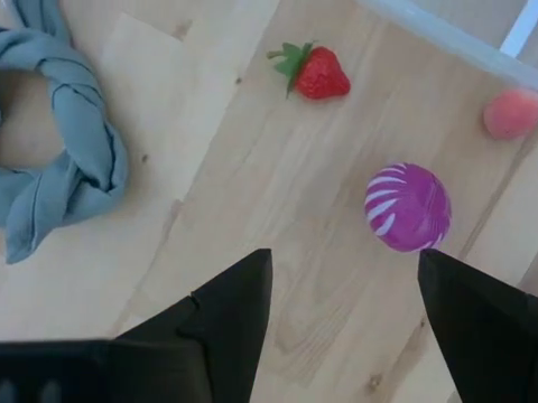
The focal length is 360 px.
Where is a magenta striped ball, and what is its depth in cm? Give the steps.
Location: (407, 207)
Edges: (398, 164), (417, 250)
Span in the image = sqrt((417 - 398)^2 + (250 - 164)^2) = 88 px
True span ≈ 5.1 cm
Depth = focal length * true span / span in the image = 360 * 5.1 / 88 = 20.9 cm
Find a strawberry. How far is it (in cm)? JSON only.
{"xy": [315, 73], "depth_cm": 21.6}
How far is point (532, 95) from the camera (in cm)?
21.0
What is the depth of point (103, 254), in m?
0.259
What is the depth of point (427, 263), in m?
0.099
